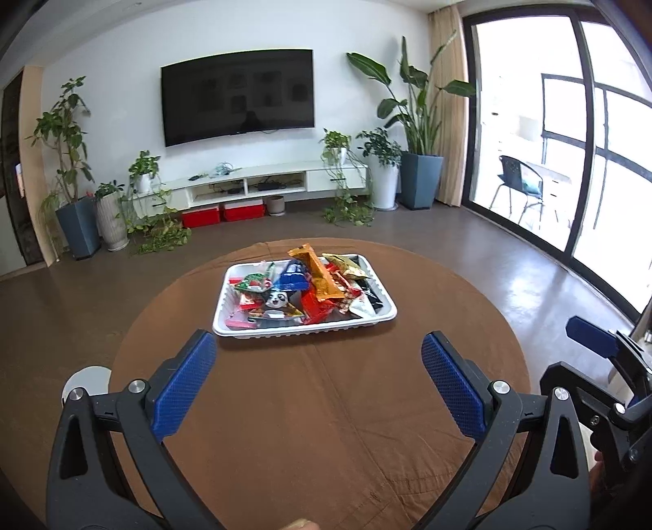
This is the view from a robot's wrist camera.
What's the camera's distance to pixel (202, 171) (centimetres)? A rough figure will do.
I'd estimate 202 centimetres.
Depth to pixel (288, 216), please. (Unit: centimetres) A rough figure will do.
The depth is 219 centimetres.
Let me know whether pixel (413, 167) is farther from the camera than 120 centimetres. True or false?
true
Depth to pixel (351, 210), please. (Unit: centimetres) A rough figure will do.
Roughly 213 centimetres.
